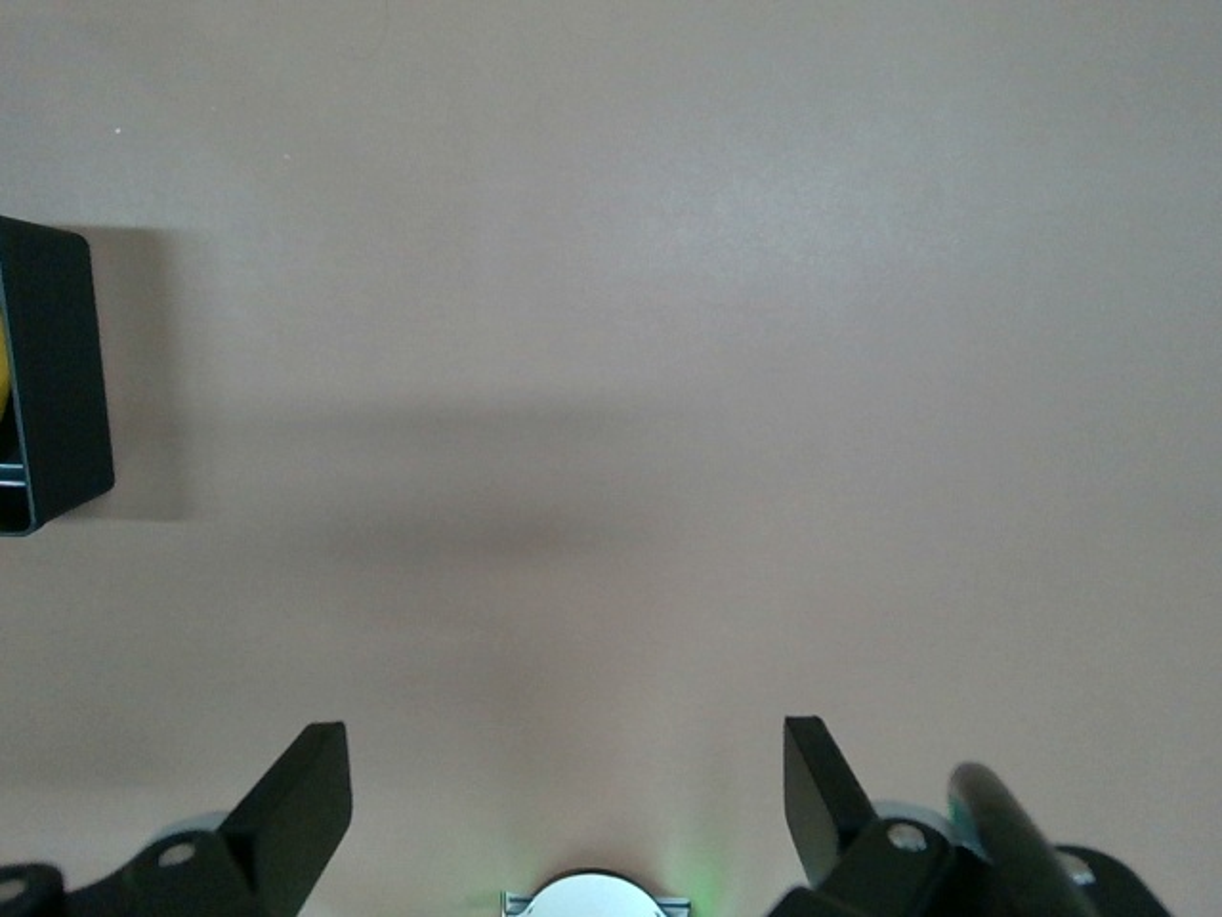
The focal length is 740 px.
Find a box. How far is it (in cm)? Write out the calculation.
Pixel: (56, 373)
Edges: (57, 230), (57, 516)
Apparent size = 516 - 230 = 286 px
Real size ≈ 22.2 cm
Distance = focal length × real size / apparent size = 740 × 22.2 / 286 = 57.4 cm
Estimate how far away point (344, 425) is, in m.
0.64
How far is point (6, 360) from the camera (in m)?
0.56
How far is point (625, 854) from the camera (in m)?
0.71
